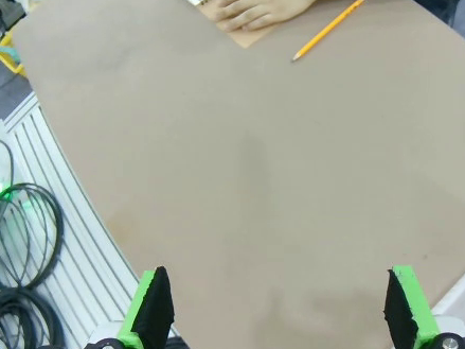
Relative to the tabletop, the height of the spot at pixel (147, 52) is 0 cm.
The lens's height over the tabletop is 47 cm.
